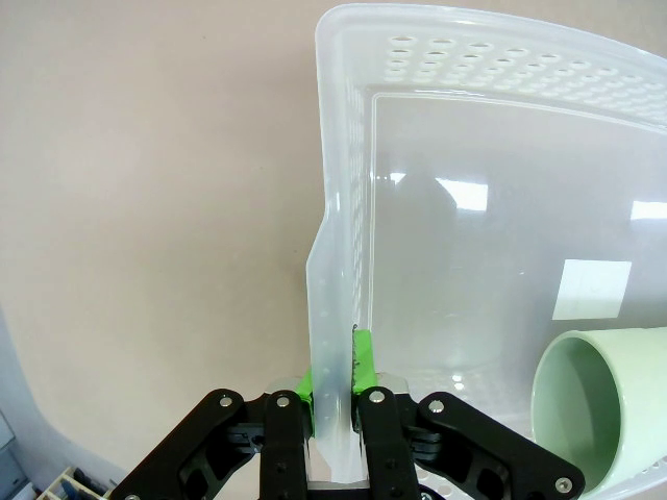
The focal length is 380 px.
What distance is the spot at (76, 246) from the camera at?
approximately 10.7 inches
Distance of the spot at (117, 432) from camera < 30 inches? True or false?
true
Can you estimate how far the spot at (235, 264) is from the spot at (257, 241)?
approximately 1.0 inches
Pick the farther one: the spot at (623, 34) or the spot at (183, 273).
the spot at (183, 273)
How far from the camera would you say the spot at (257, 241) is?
approximately 9.1 inches
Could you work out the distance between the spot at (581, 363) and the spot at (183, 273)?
approximately 10.7 inches
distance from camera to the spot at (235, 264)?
approximately 9.5 inches
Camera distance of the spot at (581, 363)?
approximately 7.6 inches
